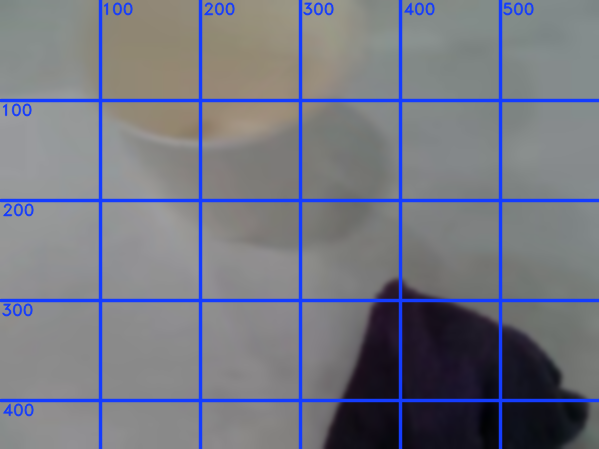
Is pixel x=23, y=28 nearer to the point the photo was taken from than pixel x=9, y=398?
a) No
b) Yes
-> a
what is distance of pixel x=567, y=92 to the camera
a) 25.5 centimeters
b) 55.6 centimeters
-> a
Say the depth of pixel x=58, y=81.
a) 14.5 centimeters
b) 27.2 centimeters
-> b
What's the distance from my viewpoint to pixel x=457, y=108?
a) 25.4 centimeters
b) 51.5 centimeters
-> a
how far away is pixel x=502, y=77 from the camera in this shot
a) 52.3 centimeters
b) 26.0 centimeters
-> b
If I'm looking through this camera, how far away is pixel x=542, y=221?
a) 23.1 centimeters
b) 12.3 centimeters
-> a
